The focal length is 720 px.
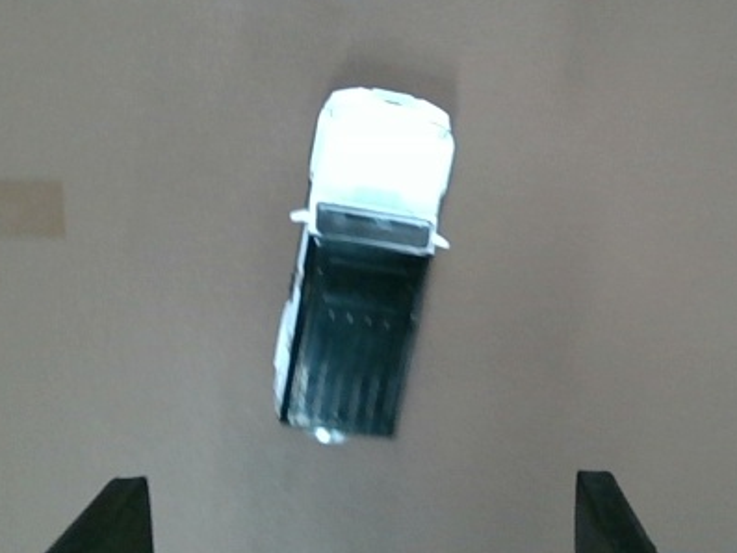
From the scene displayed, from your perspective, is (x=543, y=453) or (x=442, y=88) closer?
(x=442, y=88)

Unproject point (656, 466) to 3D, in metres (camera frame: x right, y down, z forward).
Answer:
(0.130, 0.086, 0.324)

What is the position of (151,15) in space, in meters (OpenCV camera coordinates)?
(-0.081, -0.098, 0.268)

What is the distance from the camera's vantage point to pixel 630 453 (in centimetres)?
32.2

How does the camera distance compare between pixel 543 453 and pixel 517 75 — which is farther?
pixel 543 453

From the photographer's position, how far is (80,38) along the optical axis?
0.270m

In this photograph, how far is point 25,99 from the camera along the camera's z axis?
0.275 metres

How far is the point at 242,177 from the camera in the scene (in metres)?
0.286

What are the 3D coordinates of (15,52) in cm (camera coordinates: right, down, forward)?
(-13.2, -8.4, 27.0)

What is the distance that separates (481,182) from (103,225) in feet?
0.496

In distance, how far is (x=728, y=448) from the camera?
32.3 cm

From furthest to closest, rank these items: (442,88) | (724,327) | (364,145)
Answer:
1. (724,327)
2. (442,88)
3. (364,145)

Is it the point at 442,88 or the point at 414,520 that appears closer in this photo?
the point at 442,88

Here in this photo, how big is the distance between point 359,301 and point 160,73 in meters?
0.116

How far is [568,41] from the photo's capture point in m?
0.274

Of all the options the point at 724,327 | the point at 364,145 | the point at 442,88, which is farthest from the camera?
the point at 724,327

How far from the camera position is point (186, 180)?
28.5 centimetres

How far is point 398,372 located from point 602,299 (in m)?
0.100

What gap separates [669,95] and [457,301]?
0.397 ft

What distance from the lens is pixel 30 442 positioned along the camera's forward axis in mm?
312

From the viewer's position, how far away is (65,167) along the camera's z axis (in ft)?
0.926

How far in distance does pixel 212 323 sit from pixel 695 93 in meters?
0.219
